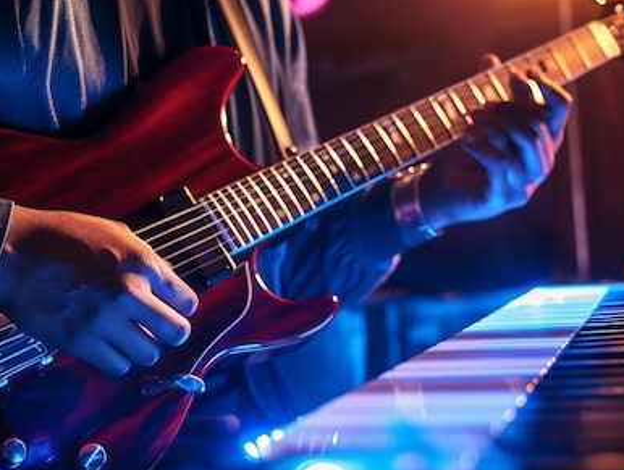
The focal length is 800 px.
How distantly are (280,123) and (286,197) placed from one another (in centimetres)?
33

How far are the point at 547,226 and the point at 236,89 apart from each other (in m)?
3.32

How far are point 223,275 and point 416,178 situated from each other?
0.59 metres

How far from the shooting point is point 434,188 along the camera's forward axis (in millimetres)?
1554

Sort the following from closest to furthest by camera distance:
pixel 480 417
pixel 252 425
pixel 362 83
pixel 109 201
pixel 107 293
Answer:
pixel 480 417, pixel 107 293, pixel 109 201, pixel 252 425, pixel 362 83

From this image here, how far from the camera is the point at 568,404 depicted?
1.53 ft

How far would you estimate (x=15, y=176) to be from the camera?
3.37 ft

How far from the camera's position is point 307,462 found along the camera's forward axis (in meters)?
0.30

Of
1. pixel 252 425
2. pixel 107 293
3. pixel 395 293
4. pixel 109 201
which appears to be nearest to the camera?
pixel 107 293

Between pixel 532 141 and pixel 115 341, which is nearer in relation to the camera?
pixel 115 341

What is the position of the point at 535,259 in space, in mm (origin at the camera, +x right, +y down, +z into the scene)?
(1135, 124, 4044)

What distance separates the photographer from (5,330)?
0.91 m

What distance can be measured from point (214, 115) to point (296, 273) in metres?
0.52

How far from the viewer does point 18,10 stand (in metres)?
1.14

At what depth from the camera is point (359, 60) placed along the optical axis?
15.2ft

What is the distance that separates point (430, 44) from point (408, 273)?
5.56 feet

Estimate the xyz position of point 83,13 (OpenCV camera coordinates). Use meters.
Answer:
(-0.35, -0.34, 1.26)

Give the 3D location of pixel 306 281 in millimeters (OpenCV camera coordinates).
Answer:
(-12, 98, 1665)

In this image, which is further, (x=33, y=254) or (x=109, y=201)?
(x=109, y=201)

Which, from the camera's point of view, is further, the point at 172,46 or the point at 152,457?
the point at 172,46

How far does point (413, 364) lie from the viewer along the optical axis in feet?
2.11

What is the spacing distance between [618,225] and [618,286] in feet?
12.4

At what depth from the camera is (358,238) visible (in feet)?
5.25
